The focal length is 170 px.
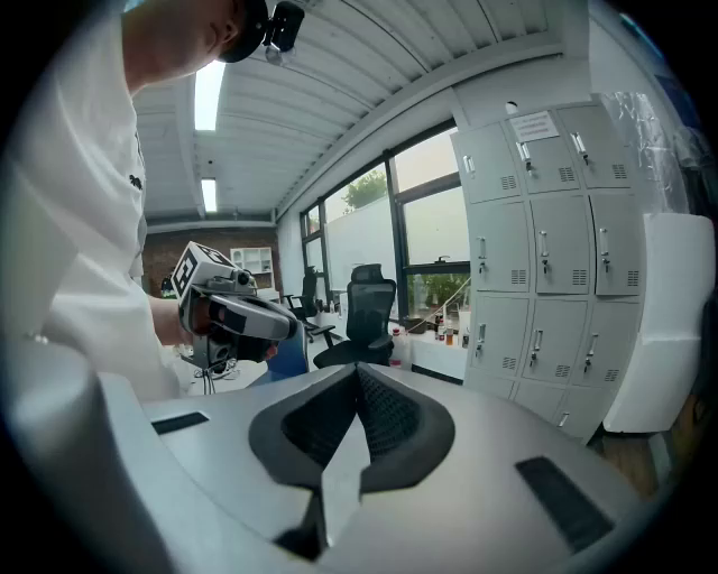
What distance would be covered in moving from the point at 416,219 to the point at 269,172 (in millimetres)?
2489

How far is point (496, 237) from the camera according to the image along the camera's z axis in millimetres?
680

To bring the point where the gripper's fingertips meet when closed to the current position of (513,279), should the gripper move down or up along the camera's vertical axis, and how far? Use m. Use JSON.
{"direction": "up", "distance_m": 0.073}

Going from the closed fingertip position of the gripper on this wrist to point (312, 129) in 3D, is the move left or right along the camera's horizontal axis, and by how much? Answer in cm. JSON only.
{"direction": "left", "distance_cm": 55.8}

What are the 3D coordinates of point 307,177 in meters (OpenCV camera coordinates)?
(-0.871, -1.842, 2.596)

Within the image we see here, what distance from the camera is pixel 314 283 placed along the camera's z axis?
294.6 centimetres

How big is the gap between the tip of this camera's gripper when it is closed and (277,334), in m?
0.110

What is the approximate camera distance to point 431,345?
4.883 ft

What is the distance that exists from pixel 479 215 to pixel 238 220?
466.3 cm

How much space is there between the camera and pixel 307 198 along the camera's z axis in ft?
10.366

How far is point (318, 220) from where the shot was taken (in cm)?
334.7

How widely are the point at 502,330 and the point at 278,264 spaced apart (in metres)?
4.683

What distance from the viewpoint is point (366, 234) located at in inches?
94.82

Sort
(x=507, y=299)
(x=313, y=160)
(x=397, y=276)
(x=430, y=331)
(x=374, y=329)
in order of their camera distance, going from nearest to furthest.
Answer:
(x=507, y=299)
(x=374, y=329)
(x=430, y=331)
(x=397, y=276)
(x=313, y=160)

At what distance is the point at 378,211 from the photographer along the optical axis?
85.90 inches

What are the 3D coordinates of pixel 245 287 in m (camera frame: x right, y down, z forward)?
(-0.168, 0.006, 0.225)

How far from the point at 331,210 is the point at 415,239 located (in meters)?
1.881

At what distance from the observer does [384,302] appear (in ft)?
4.655

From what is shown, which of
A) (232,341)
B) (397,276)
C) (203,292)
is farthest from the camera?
(397,276)

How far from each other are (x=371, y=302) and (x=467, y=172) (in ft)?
3.878

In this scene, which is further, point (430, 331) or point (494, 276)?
point (430, 331)

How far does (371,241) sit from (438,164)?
1.275 m

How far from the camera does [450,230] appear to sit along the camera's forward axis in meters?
1.518

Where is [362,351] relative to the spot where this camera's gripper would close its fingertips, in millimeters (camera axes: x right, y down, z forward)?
(44, 492, 1202)

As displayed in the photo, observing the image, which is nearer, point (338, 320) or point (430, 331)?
point (430, 331)

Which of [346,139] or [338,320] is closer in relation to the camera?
[346,139]

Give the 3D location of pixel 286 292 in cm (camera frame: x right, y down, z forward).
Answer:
(-188.9, 21.7, 427.1)
